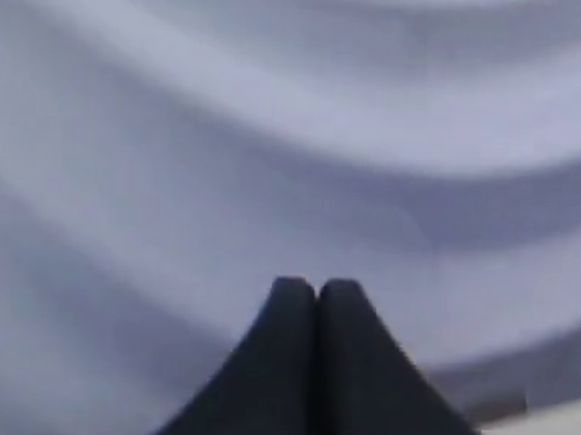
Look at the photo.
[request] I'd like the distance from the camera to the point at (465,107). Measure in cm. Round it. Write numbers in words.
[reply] Ninety-four centimetres.
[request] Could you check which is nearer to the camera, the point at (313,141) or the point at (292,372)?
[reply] The point at (292,372).
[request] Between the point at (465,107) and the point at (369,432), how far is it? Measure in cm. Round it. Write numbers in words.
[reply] Eighty-nine centimetres.
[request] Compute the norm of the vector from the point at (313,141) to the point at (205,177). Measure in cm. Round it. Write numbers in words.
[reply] Thirteen centimetres.
